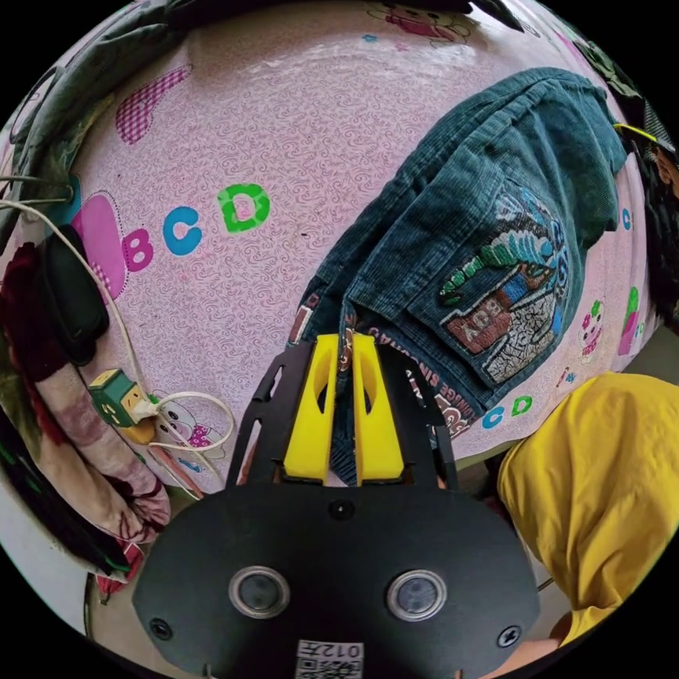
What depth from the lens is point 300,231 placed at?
0.15 meters

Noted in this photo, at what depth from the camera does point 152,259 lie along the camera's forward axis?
0.15 meters

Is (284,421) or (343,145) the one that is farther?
(343,145)

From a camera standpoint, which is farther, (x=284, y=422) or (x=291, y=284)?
(x=291, y=284)

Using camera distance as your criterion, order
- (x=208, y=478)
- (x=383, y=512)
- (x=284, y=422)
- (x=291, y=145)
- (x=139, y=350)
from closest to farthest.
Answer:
(x=383, y=512) → (x=284, y=422) → (x=291, y=145) → (x=139, y=350) → (x=208, y=478)

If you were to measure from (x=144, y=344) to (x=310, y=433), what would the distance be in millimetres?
229

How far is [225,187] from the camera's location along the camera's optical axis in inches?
5.25

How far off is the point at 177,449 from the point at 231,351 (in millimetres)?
222

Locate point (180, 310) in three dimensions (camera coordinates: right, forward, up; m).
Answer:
(-0.146, 0.171, 0.027)

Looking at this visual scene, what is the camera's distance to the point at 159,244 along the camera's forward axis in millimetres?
144

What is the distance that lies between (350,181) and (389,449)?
0.559ft

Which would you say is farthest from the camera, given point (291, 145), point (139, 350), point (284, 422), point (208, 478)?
point (208, 478)

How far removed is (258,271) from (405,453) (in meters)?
0.16

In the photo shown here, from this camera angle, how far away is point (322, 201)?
0.15m

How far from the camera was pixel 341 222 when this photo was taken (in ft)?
0.50

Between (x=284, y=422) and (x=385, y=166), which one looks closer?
(x=284, y=422)

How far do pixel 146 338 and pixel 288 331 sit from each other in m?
0.16

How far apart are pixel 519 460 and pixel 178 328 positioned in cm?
59.6

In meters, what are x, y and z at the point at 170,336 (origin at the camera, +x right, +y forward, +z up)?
(-0.168, 0.180, 0.003)

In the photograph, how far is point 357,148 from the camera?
0.423 ft

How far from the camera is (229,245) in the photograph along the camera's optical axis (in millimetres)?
153

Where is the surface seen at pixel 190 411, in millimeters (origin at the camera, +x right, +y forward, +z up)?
(-179, 222, -86)

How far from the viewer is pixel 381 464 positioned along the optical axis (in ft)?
0.21
